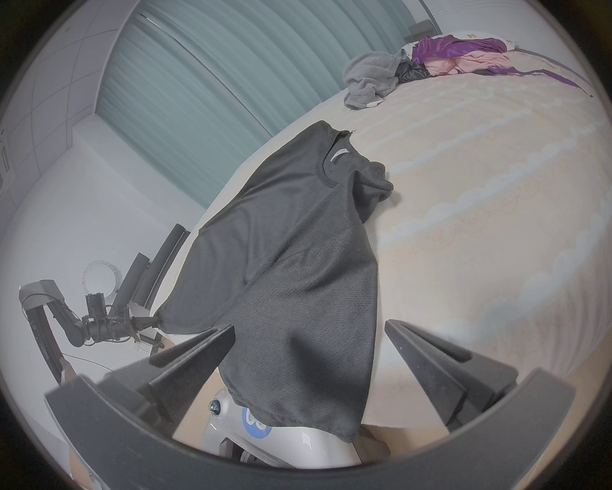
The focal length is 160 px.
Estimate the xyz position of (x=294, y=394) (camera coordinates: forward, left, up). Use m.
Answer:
(0.081, 0.007, -0.093)

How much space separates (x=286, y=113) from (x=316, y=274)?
66.59 inches

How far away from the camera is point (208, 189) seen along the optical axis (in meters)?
2.091

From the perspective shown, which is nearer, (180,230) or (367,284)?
(367,284)

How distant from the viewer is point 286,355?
0.099 m

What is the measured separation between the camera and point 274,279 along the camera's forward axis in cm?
13.3

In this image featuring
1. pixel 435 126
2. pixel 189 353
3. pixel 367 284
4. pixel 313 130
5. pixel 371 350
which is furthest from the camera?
pixel 313 130

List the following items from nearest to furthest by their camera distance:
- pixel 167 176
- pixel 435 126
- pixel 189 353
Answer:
1. pixel 189 353
2. pixel 435 126
3. pixel 167 176

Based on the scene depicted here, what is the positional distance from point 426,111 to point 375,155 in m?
0.130

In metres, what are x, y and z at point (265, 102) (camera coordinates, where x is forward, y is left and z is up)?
(1.192, 0.360, 1.290)

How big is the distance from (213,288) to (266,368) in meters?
0.180

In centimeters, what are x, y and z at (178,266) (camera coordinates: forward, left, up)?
(58.9, 53.4, -9.0)

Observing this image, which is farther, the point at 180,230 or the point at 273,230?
the point at 180,230

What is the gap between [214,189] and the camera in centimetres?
209.3

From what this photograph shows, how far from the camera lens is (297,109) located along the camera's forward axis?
1.233 meters

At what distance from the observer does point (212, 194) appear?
2162 millimetres

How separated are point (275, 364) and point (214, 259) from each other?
0.850ft

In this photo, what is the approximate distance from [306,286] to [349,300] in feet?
0.104

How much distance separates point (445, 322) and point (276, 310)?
112mm

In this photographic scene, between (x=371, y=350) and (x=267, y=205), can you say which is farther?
(x=267, y=205)

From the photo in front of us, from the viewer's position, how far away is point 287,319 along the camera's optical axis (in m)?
0.115

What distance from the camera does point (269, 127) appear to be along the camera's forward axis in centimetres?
138.1

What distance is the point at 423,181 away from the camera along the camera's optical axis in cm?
12.0
